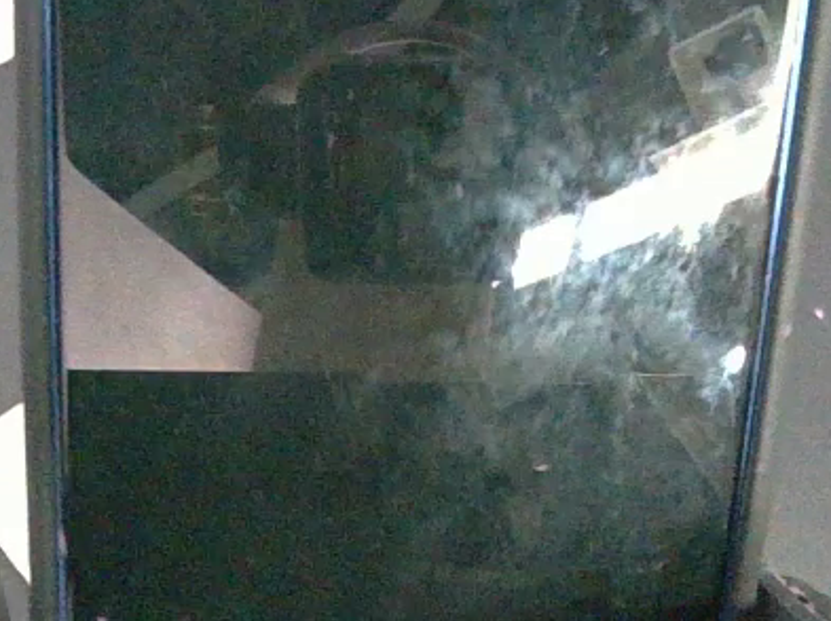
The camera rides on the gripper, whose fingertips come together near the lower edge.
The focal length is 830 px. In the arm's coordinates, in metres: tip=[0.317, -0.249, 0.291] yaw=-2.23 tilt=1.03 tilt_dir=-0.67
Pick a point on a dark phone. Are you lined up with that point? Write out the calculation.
Dark phone: at (402, 239)
Where the gripper would land if lowered vertically: (372, 617)
Offset right in the image ≈ 0.001 m
Offset up in the image ≈ 0.026 m
Image right, in the arm's axes = (cos(yaw), sin(yaw)) = (cos(-2.23), sin(-2.23)) = (-0.612, -0.790)
Image up, in the arm's axes = (-sin(yaw), cos(yaw)) = (0.790, -0.612)
Move = offset right × image right + offset up × image up = 0.001 × (-0.612, -0.790) + 0.026 × (0.790, -0.612) = (0.020, -0.017) m
New position = tip + move = (0.317, -0.249) + (0.020, -0.017) = (0.337, -0.266) m
Length of the move = √(0.020² + (-0.017)²) = 0.026 m
Lined up (within 0.02 m)? 0.026 ≥ 0.02, so no
